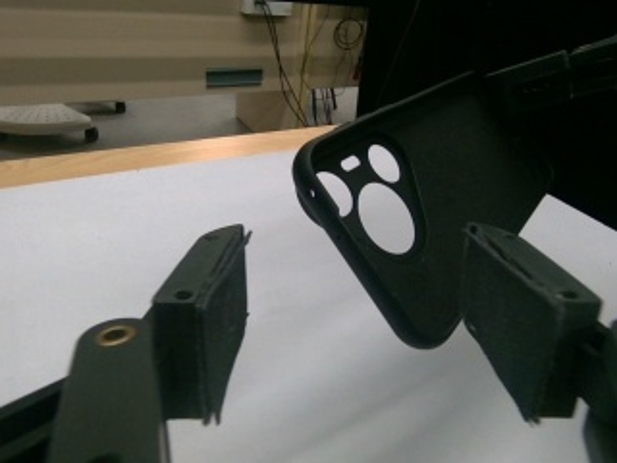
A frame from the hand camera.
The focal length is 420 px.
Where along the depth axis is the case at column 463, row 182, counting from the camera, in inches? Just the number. 7.5
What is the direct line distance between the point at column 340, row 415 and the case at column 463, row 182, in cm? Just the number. 13.4
